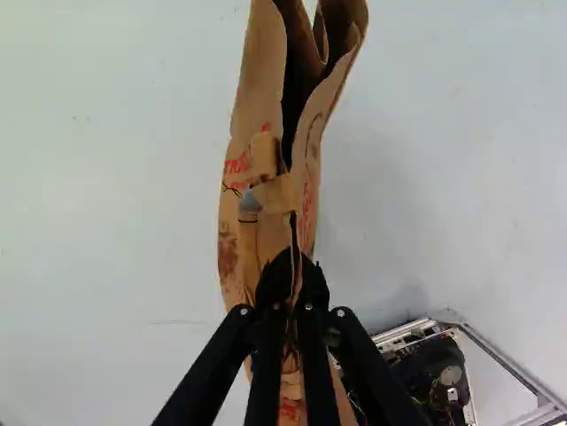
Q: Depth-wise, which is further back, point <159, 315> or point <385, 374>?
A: Point <159, 315>
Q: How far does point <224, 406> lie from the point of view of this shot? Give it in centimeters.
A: Approximately 59.3 centimeters
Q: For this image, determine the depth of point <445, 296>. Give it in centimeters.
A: Approximately 56.4 centimeters
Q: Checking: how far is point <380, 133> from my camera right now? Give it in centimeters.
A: Approximately 47.3 centimeters
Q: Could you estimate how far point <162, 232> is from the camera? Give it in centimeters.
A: Approximately 49.3 centimeters
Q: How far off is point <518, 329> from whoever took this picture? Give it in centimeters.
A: Approximately 59.9 centimeters
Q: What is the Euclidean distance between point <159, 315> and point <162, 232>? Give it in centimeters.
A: Approximately 21.8 centimeters
